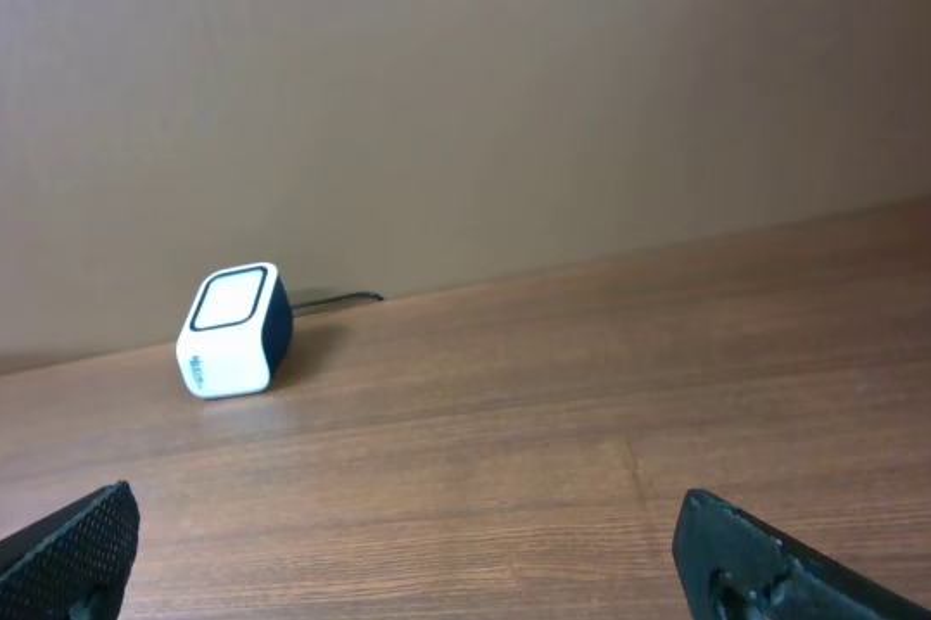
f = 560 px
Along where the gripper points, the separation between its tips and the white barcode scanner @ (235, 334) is 38.2 cm.
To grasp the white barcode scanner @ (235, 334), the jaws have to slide left.
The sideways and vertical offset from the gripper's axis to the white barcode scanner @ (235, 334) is 15.8 cm left and 16.2 cm down.
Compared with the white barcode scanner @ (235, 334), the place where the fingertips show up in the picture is lower.
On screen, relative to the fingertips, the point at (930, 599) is lower.
